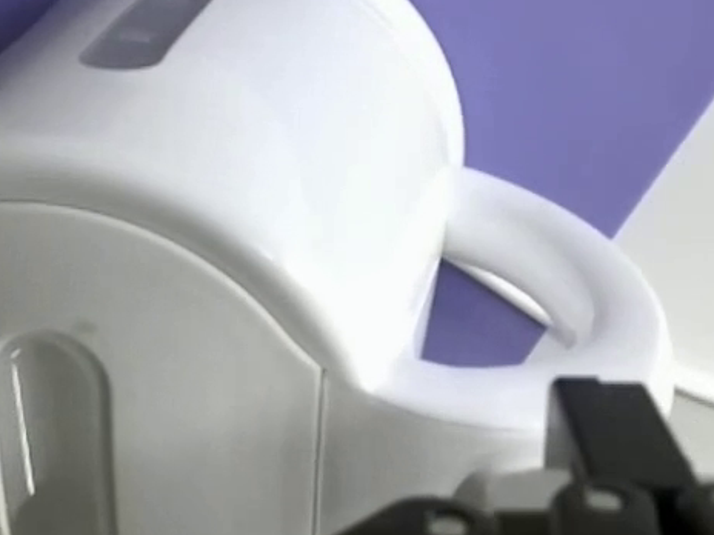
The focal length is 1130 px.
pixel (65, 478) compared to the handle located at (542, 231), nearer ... pixel (65, 478)
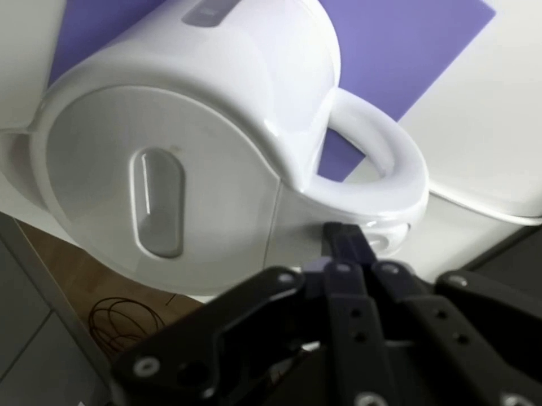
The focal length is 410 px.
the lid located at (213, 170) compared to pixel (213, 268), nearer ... the lid located at (213, 170)
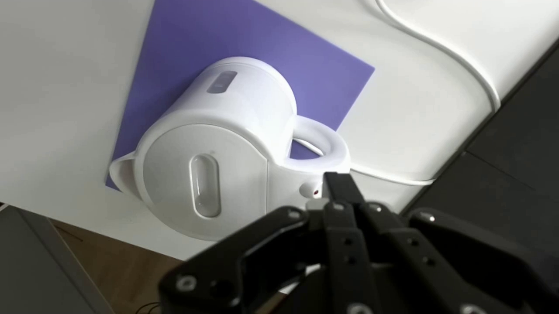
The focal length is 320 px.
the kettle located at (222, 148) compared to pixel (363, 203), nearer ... pixel (363, 203)
